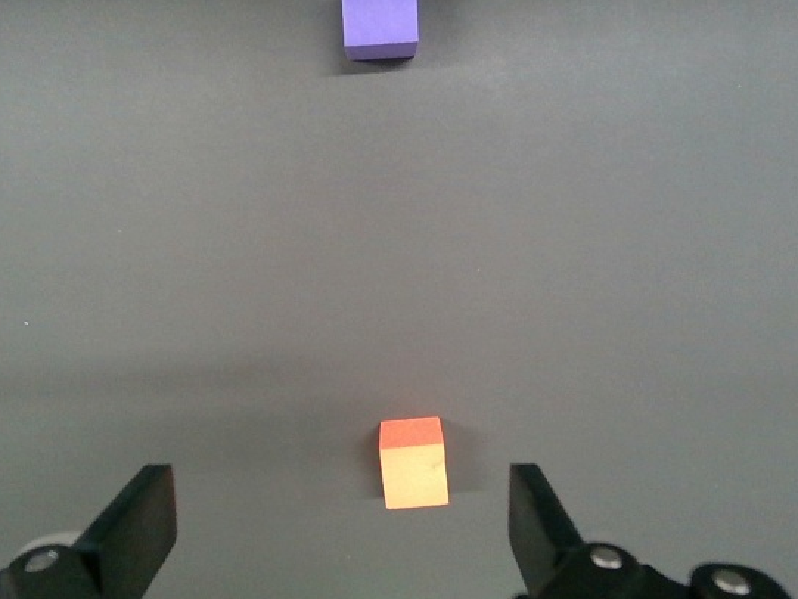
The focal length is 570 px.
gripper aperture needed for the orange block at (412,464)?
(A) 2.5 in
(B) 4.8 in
A
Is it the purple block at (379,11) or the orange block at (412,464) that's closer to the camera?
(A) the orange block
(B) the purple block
B
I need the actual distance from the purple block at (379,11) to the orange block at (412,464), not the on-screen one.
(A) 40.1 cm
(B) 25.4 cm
A
